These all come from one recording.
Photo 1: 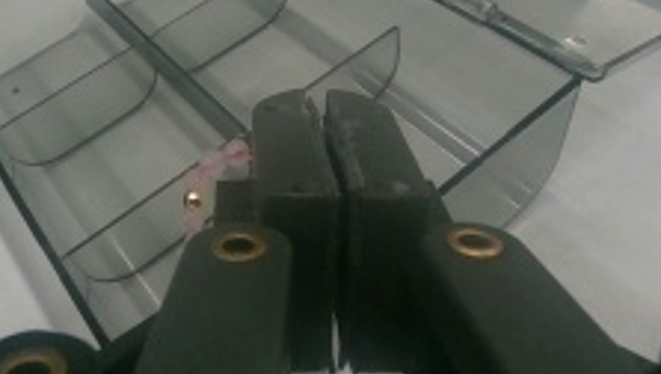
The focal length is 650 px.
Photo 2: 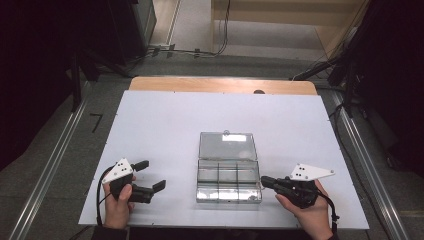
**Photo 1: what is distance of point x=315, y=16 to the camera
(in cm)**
Depth: 24.0 centimeters.

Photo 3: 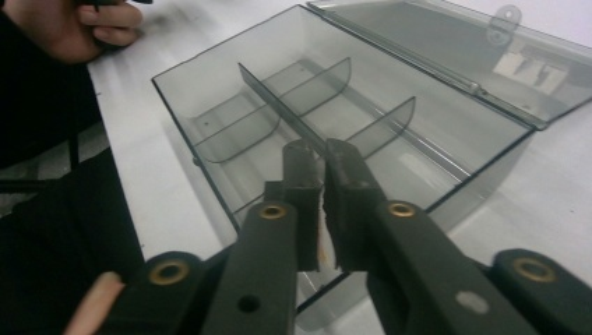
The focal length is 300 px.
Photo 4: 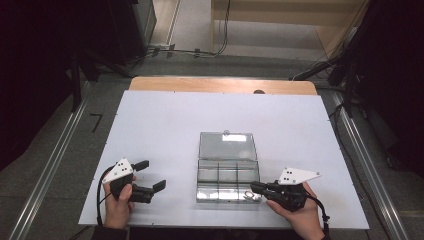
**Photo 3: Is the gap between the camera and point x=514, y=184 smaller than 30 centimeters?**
Yep.

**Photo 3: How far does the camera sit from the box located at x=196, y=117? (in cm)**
23.4 centimeters from the camera.

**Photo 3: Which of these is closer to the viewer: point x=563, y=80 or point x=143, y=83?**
Point x=563, y=80, I think.

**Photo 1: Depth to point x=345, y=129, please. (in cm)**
9.9 centimeters from the camera.

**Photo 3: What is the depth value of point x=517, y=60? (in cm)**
About 20.8 centimeters from the camera.

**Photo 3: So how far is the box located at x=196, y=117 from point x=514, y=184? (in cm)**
Close to 21.0 centimeters.

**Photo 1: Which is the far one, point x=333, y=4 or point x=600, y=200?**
Looks like point x=333, y=4.

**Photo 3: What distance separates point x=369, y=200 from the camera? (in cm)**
Maybe 7.7 centimeters.

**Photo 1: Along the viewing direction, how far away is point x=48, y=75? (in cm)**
23.7 centimeters or so.

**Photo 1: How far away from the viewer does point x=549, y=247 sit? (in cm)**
17.9 centimeters from the camera.

